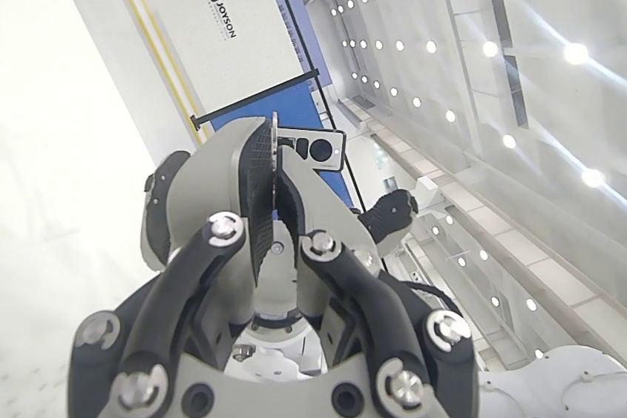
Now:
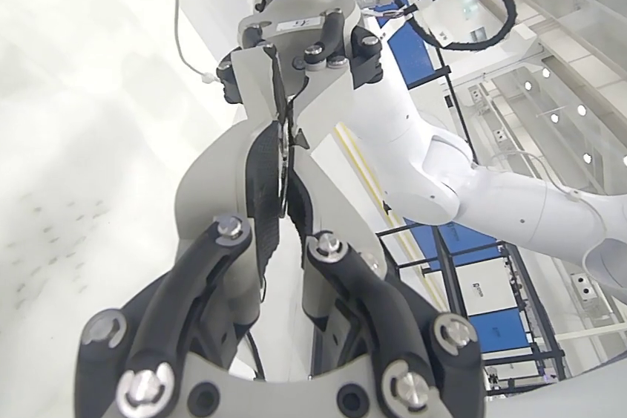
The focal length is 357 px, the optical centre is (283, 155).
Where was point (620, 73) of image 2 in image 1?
[510, 222]
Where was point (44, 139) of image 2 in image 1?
[22, 294]
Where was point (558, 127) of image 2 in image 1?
[466, 270]
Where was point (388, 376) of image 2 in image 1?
on the gripper
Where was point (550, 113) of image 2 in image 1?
[457, 256]
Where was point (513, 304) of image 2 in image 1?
out of view
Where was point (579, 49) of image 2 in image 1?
[474, 200]
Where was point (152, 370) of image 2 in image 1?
on the gripper
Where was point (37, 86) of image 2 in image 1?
[24, 237]
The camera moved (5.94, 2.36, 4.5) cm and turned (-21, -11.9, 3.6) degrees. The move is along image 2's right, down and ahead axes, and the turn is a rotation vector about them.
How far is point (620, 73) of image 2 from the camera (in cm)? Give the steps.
Match in image 1: (510, 222)
Lens distortion: too large to triangulate
Depth ≈ 468.7 cm
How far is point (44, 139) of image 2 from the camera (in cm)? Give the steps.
Match in image 1: (22, 294)
Lens distortion: too large to triangulate
Depth ≈ 29.5 cm
